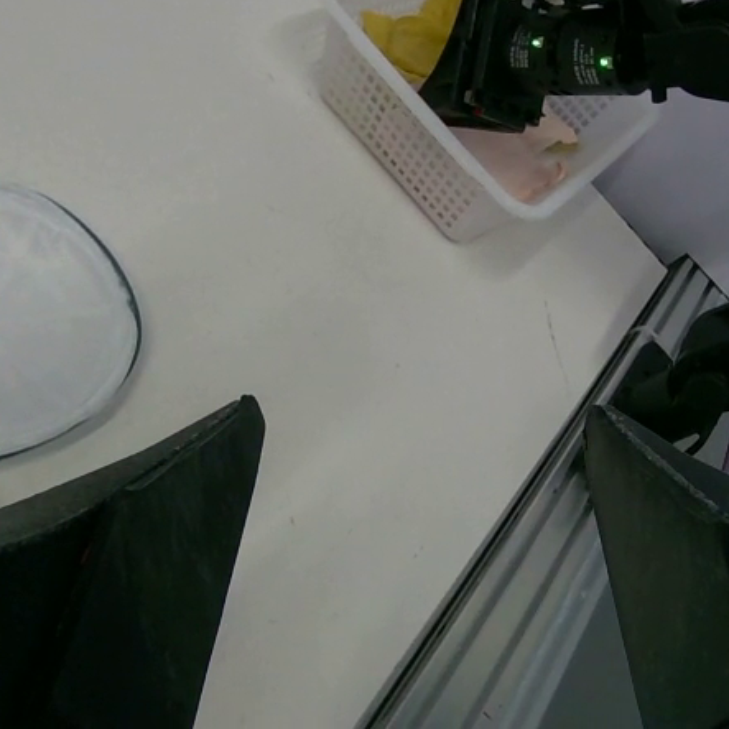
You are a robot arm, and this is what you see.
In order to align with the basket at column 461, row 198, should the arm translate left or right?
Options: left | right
right

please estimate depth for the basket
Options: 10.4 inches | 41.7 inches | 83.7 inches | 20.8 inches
20.8 inches

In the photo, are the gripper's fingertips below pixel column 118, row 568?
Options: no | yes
no

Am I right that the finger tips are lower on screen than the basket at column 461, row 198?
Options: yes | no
yes

